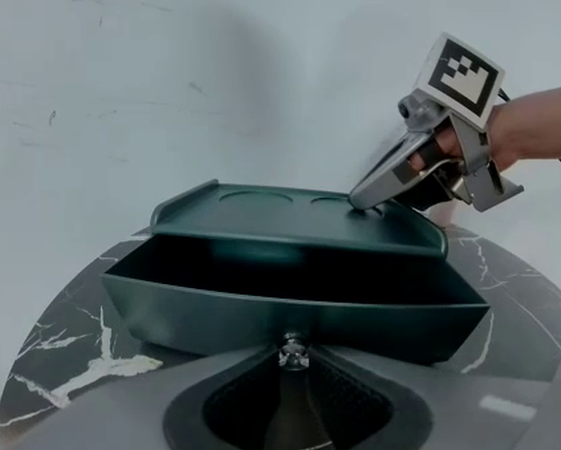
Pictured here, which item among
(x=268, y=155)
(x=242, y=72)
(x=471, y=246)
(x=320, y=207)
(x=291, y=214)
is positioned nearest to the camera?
(x=291, y=214)

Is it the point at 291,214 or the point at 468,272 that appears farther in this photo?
the point at 468,272

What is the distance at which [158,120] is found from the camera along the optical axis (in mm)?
301

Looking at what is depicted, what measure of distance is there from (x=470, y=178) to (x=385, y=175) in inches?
3.45

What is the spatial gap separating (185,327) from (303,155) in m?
0.653

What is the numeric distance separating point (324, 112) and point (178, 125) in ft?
1.456

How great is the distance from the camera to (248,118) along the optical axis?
459 mm

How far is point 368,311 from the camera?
95 mm

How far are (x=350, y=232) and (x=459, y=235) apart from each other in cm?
42.7

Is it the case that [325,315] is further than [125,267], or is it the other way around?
[125,267]

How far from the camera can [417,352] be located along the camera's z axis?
10.0 centimetres

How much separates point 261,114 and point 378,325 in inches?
20.85

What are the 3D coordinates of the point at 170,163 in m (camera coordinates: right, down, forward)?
(-0.201, -0.115, 0.344)

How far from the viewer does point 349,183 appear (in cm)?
61.6

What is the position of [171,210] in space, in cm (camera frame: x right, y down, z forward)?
(-10.2, -1.5, 17.8)

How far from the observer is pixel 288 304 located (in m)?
0.099

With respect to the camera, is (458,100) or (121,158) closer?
(458,100)

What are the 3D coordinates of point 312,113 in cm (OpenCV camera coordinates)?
(9.8, -36.4, 61.2)

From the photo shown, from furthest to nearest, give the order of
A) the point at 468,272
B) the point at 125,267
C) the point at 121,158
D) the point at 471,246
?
the point at 471,246
the point at 121,158
the point at 468,272
the point at 125,267

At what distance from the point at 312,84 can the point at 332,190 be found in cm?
35.5

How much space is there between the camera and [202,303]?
0.106 m

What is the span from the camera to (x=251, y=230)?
14.9 centimetres

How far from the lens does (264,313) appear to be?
10.2cm
